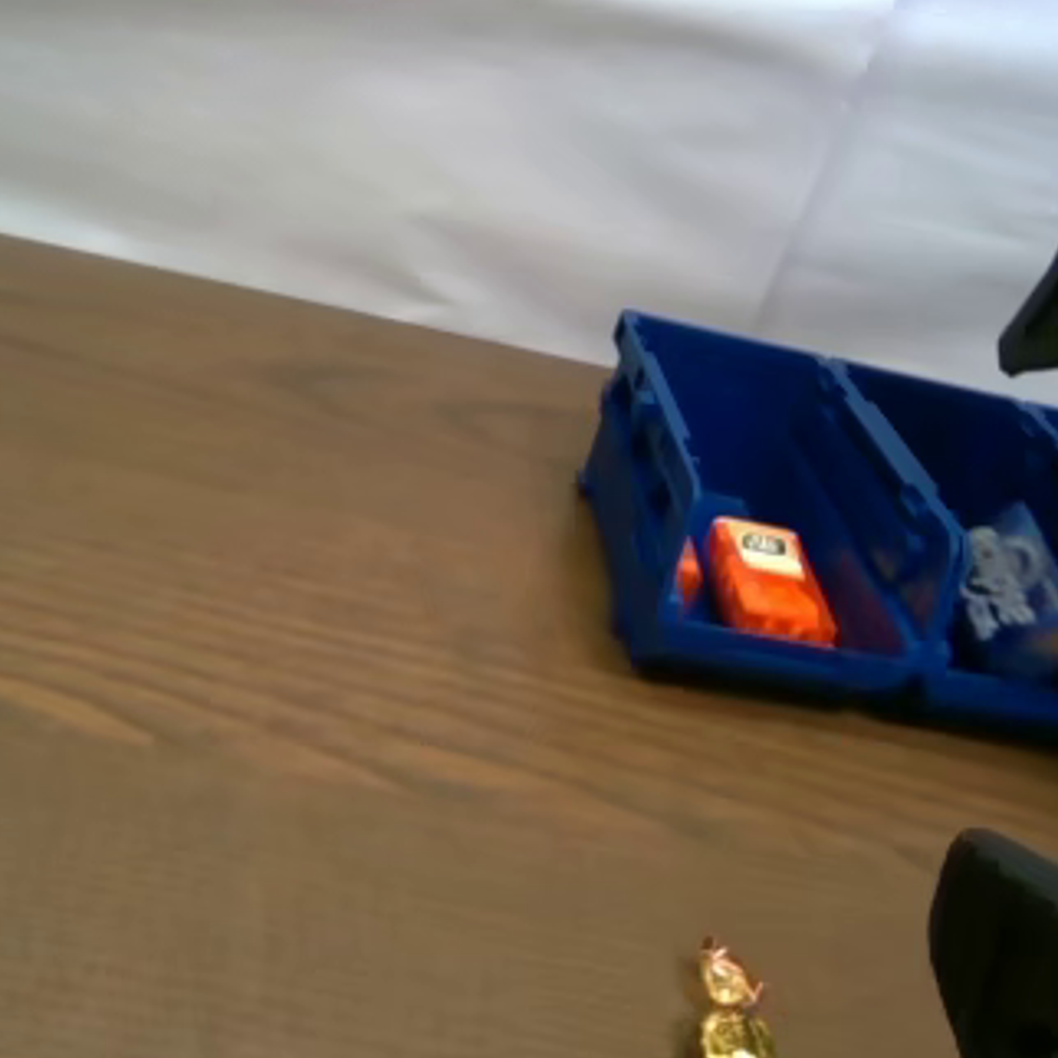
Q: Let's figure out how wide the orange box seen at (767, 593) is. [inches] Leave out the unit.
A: 1.6
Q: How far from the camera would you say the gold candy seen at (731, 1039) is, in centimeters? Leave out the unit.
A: 26.6
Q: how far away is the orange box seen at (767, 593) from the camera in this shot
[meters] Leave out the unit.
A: 0.398
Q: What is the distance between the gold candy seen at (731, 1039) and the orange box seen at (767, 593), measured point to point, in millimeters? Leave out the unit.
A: 175
